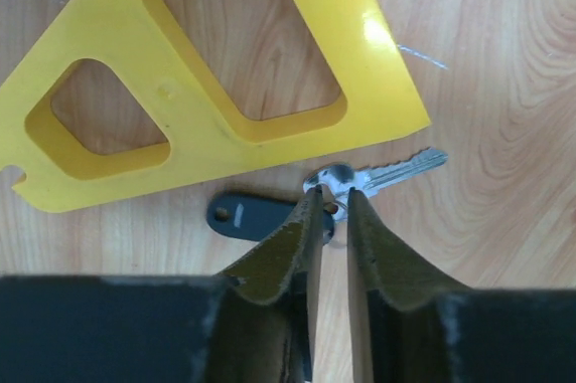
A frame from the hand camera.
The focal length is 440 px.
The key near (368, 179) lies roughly 1.7 cm from the fingertips.
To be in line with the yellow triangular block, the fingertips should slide 5.7 cm left.
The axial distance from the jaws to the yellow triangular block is 1.4 cm.
